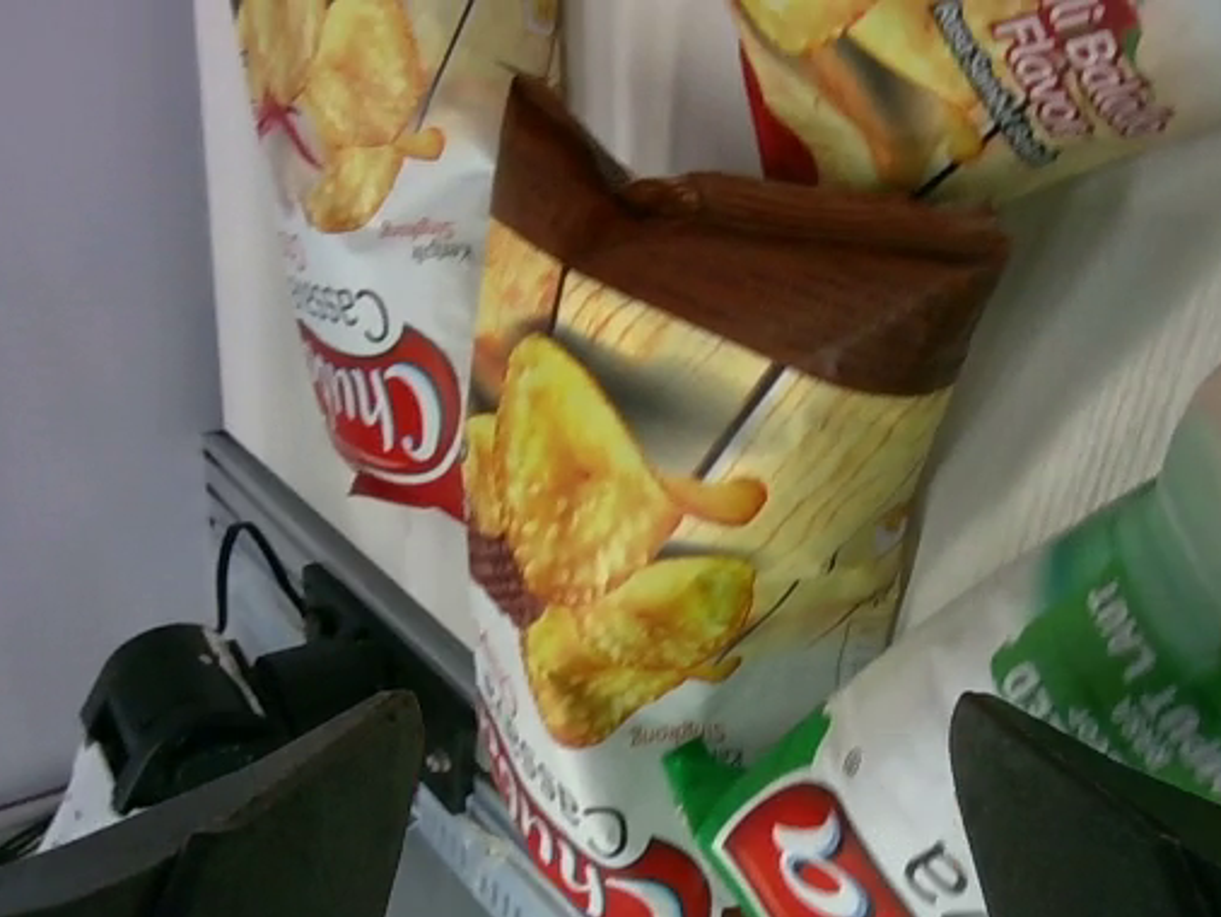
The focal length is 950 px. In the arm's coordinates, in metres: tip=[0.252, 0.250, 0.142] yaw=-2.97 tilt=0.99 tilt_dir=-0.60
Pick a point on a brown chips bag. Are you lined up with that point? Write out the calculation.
Brown chips bag: pixel (717, 360)
Where the gripper would land if lowered straight down: (907, 635)
Offset right in the image: about -0.045 m
Offset up in the image: about 0.053 m
Image right, in the arm's axes = (cos(yaw), sin(yaw)) = (cos(-2.97), sin(-2.97)) = (-0.985, -0.171)
Image up, in the arm's axes = (-sin(yaw), cos(yaw)) = (0.171, -0.985)
Move = offset right * image right + offset up * image up = -0.045 * (-0.985, -0.171) + 0.053 * (0.171, -0.985) = (0.053, -0.045) m
New position = tip + move = (0.252, 0.250) + (0.053, -0.045) = (0.305, 0.205) m
Length of the move = sqrt(0.053^2 + (-0.045)^2) = 0.070 m
Lined up (within 0.02 m)? 0.070 >= 0.02, so no
